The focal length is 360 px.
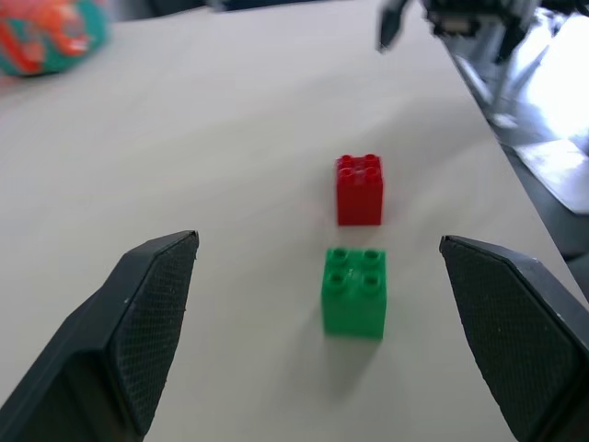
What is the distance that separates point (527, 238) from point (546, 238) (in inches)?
0.43

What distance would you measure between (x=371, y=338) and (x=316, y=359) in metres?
0.031

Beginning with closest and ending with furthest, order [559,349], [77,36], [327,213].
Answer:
[559,349], [327,213], [77,36]

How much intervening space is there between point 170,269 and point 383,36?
311 millimetres

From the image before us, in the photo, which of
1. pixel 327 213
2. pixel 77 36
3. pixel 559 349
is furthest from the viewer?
pixel 77 36

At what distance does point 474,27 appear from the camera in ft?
0.942

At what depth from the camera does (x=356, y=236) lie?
0.823 ft

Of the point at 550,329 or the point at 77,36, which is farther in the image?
the point at 77,36

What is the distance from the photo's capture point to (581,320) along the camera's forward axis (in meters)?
0.061

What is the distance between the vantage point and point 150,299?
7.0 centimetres

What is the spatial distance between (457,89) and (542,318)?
0.384 meters

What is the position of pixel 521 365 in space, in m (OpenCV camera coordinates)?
(0.043, 0.027, 0.068)

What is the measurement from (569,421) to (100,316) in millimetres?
81

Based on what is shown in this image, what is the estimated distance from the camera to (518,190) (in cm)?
26.2

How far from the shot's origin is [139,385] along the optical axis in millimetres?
65

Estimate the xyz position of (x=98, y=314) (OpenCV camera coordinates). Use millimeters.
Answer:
(-33, 16, 61)

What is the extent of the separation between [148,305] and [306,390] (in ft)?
0.431

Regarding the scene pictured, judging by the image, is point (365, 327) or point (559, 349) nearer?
point (559, 349)

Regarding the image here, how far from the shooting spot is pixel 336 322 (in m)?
0.190

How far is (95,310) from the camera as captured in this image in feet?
0.203

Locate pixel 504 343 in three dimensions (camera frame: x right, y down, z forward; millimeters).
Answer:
(43, 25, 73)

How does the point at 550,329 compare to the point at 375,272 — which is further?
the point at 375,272

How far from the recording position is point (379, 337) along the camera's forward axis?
0.190 metres
